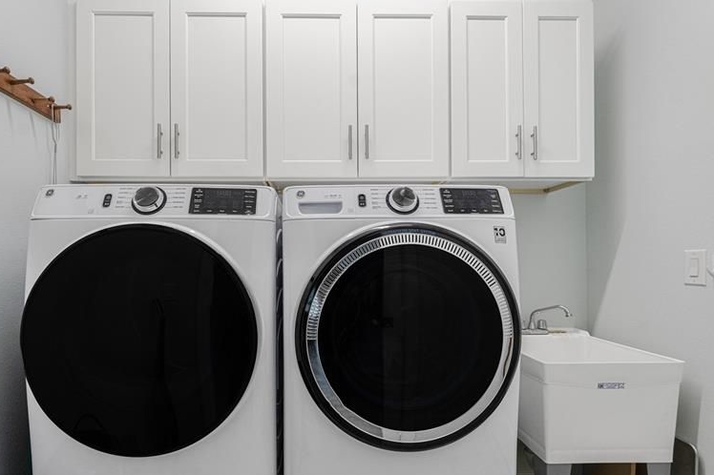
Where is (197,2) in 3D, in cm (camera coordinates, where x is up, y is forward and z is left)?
(95, 211, 65)

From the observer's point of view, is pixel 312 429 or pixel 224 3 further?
pixel 224 3

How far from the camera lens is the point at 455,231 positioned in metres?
1.39

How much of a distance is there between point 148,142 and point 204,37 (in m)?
0.48

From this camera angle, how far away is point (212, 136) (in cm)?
209

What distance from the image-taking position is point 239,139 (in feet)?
6.87

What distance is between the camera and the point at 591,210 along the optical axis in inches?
103

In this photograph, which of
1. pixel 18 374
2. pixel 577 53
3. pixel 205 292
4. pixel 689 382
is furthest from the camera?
pixel 577 53

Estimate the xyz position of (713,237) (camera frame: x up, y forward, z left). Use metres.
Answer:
(0.00, 1.80, -1.19)

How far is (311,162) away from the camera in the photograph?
213cm

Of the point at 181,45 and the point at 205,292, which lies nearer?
the point at 205,292

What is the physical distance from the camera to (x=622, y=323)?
230 centimetres

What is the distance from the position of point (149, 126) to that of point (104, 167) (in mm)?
245

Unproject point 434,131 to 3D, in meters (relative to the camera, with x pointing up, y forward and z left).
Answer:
(0.43, 2.17, -0.32)

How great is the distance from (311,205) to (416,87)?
1003 mm

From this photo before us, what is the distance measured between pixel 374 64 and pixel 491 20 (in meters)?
0.52

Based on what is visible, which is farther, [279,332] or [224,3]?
[224,3]

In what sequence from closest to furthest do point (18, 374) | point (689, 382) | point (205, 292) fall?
point (205, 292) → point (18, 374) → point (689, 382)

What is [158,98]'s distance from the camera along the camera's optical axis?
2.07 metres

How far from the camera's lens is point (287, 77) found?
2.13 m

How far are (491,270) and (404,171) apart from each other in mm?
878

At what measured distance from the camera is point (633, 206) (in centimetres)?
226

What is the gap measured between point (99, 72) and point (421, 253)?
61.7 inches
